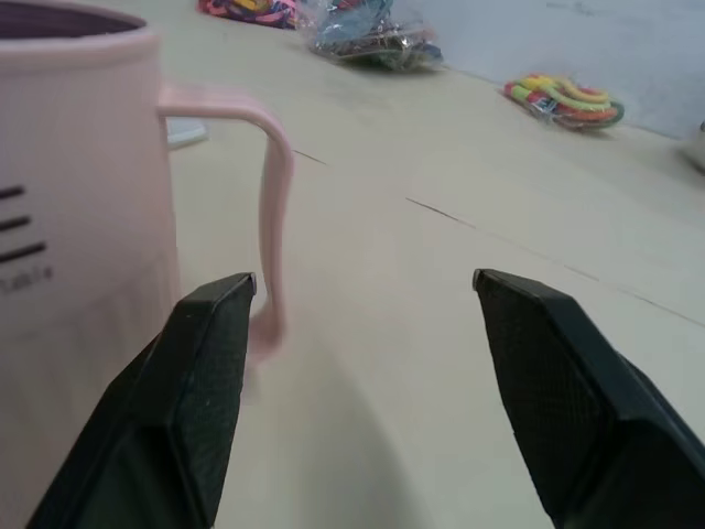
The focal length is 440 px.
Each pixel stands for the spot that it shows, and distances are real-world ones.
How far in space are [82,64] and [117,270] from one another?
0.123ft

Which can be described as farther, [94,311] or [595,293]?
[595,293]

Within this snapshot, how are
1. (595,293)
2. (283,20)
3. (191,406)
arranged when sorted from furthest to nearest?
(283,20) > (595,293) > (191,406)

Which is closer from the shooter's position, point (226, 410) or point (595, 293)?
point (226, 410)

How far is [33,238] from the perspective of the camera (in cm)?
7.1

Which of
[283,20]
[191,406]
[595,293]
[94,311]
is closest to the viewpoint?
[191,406]

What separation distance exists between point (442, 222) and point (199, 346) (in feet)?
0.684

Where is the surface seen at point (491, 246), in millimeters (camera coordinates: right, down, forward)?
(81, -9, 242)

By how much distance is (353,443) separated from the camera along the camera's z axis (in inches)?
5.16

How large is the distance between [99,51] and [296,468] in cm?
11.0

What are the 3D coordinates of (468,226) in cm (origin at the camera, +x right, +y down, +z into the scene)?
(7.2, -2.1, 25.6)

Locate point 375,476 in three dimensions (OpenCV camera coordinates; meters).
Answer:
(0.008, 0.061, 0.123)

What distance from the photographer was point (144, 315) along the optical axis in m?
0.099

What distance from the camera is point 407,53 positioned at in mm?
483

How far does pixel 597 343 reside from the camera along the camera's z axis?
6.5 cm

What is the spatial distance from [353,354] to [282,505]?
0.058 meters

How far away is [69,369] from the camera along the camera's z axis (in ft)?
0.291

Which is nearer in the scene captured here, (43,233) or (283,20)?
(43,233)

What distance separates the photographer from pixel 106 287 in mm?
85

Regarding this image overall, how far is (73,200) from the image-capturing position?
2.90 inches

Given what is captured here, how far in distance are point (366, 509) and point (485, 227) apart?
184 mm

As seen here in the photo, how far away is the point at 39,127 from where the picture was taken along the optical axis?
66 mm
